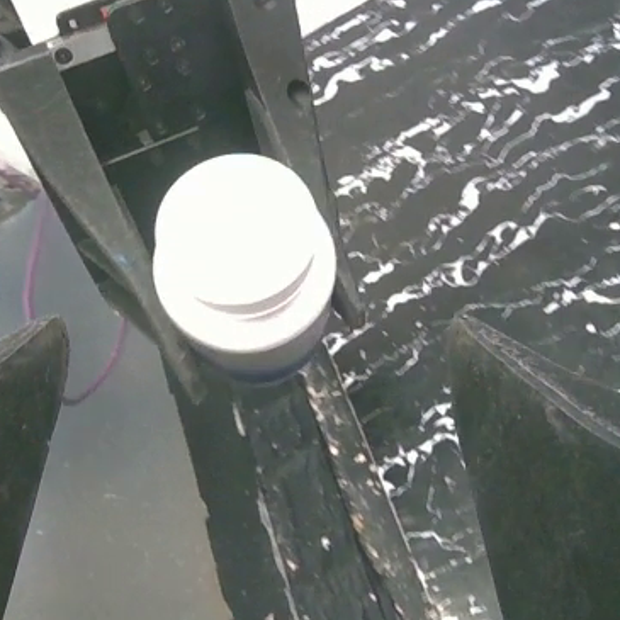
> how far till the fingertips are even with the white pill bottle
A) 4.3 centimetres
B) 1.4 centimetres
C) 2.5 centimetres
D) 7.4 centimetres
C)
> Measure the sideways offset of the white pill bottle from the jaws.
Left 0.3 centimetres.
